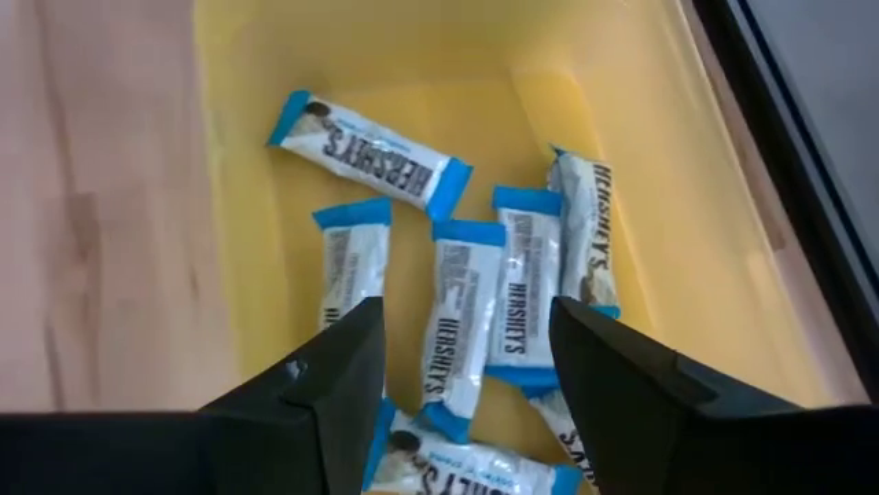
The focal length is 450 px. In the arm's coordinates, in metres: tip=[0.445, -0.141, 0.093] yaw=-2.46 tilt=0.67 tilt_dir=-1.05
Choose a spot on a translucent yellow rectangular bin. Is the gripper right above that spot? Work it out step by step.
Translucent yellow rectangular bin: at (492, 77)
Spot straight below the gripper: (438, 346)
Offset right in the picture ≈ 0.029 m
Offset up in the picture ≈ 0.137 m
Picture right, in the arm's axes = (cos(yaw), sin(yaw)) = (cos(-2.46), sin(-2.46)) = (-0.777, -0.630)
Picture up, in the arm's axes = (-sin(yaw), cos(yaw)) = (0.630, -0.777)
Move = offset right × picture right + offset up × picture up = 0.029 × (-0.777, -0.630) + 0.137 × (0.630, -0.777) = (0.064, -0.125) m
Target = tip + move = (0.445, -0.141) + (0.064, -0.125) = (0.509, -0.266) m
Distance to move = √(0.064² + (-0.125)²) = 0.140 m
Lined up (within 0.02 m)? 0.140 ≥ 0.02, so no
